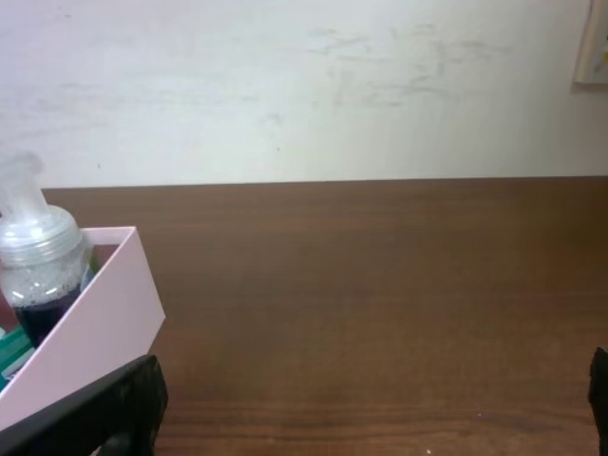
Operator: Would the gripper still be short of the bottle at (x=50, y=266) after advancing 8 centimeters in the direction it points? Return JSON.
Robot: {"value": true}
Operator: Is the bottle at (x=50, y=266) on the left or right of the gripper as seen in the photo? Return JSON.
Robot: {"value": "left"}
